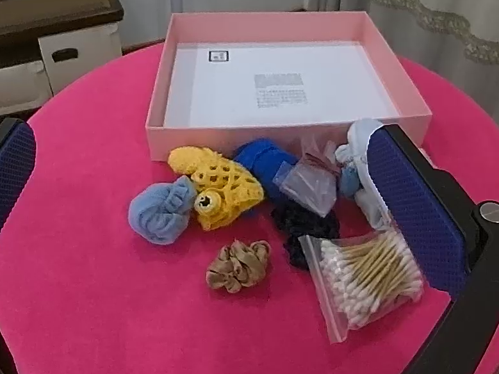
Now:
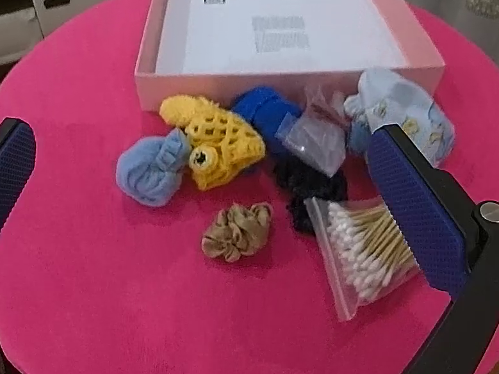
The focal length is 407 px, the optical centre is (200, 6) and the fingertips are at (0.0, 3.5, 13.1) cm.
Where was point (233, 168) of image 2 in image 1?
[235, 210]
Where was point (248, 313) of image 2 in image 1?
[247, 339]
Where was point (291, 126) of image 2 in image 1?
[287, 173]
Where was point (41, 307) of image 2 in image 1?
[55, 331]
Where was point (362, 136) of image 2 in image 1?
[352, 181]
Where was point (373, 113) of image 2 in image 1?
[360, 160]
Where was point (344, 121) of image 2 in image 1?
[335, 168]
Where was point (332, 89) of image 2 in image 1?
[325, 139]
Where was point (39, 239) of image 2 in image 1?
[54, 271]
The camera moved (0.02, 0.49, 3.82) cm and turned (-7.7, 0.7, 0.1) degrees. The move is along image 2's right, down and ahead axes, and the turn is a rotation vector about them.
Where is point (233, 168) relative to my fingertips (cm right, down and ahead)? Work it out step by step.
In image 1: (235, 210)
Lens distortion: too large to triangulate
Estimated depth ≈ 29.3 cm
Right of the camera ≈ 2.5 cm
Down from the camera ≈ 12.3 cm
From the fingertips = (right, down, depth) − fingertips = (2.5, 12.3, 29.3) − (0.0, 3.5, 13.1) = (2.5, 8.8, 16.2) cm
Between the fingers? no
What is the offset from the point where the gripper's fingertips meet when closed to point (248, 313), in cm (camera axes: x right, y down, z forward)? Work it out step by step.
In image 1: (247, 339)
Lens distortion: too large to triangulate
Estimated depth ≈ 21.0 cm
Right of the camera ≈ 3.1 cm
Down from the camera ≈ 20.2 cm
From the fingertips = (right, down, depth) − fingertips = (3.1, 20.2, 21.0) − (0.0, 3.5, 13.1) = (3.1, 16.7, 7.9) cm
Between the fingers? no
